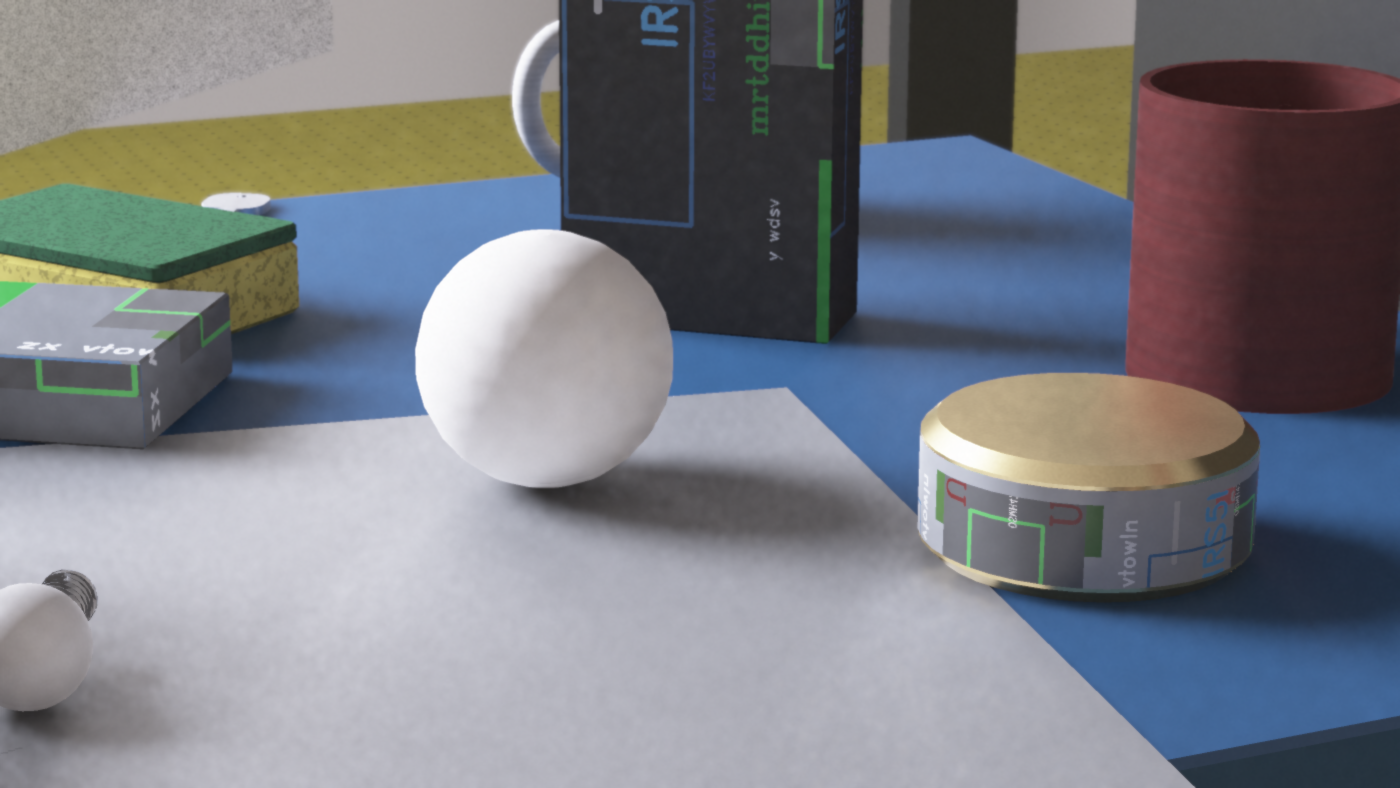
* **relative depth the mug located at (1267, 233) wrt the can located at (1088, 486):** 5.7 inches
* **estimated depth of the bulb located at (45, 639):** 24.8 inches
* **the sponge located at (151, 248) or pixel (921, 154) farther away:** Pixel (921, 154)
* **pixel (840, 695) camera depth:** 25.7 inches
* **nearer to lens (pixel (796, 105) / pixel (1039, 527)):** Pixel (1039, 527)
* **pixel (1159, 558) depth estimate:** 27.7 inches
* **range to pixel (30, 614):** 24.8 inches
